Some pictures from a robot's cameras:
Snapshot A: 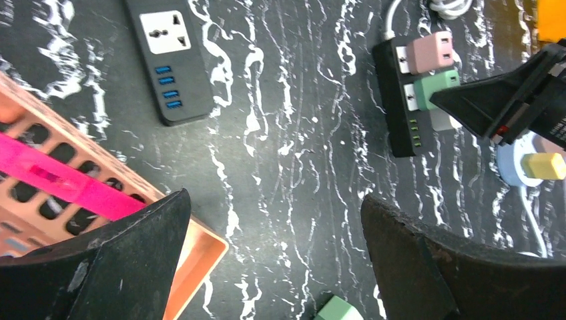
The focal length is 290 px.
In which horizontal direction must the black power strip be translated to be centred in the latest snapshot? Right
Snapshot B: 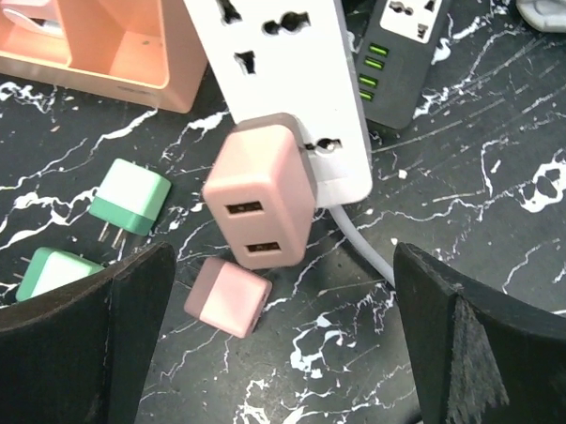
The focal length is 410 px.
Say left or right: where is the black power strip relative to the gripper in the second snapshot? Right
